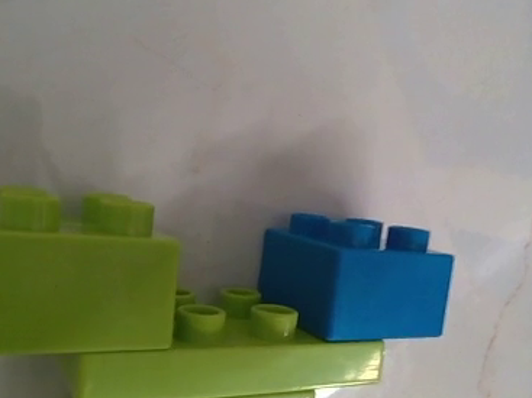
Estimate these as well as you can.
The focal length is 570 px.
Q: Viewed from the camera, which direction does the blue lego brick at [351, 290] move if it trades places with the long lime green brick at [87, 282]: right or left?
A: Left
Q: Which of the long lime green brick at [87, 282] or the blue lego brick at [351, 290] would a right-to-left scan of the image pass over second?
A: The long lime green brick
